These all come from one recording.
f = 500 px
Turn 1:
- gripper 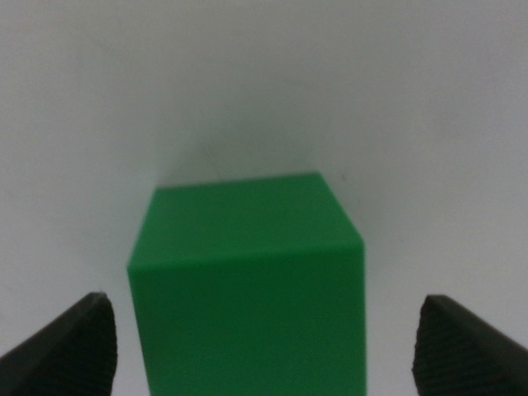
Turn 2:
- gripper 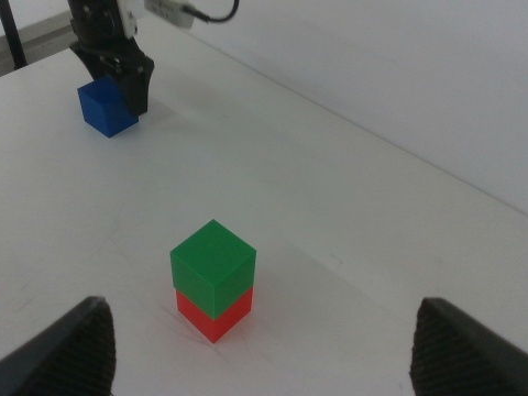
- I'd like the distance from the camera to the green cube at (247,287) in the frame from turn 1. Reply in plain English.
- Its depth is about 4.1 inches.
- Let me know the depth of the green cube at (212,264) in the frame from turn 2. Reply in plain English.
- Somewhere near 15.6 inches.
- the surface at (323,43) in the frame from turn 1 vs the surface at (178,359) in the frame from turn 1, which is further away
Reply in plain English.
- That's the surface at (323,43) in the frame from turn 1.
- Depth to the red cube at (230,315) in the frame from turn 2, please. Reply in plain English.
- I'd estimate 17.8 inches.
